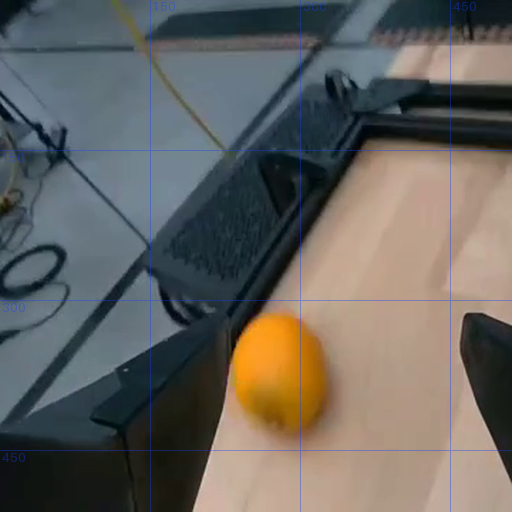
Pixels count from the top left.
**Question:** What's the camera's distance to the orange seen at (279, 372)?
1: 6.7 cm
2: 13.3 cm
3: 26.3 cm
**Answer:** 3

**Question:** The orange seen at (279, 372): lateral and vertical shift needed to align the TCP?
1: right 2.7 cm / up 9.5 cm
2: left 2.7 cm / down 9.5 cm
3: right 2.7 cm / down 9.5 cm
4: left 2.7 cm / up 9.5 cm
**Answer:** 2

